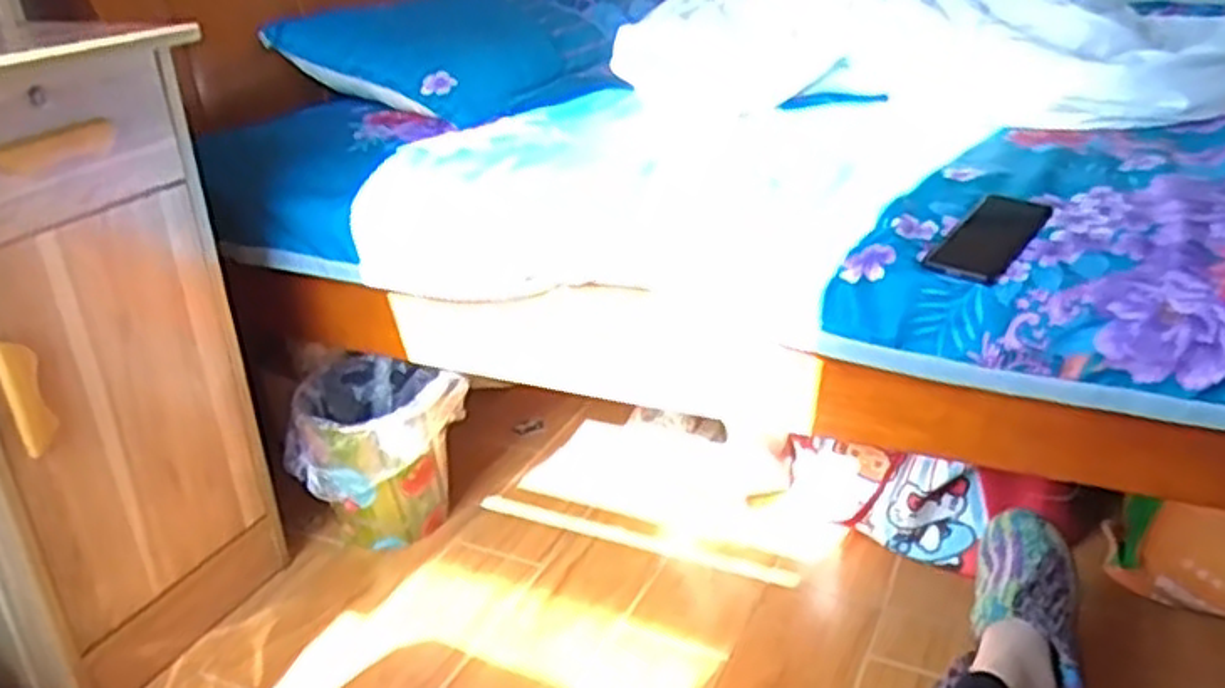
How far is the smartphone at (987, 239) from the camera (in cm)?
104.6
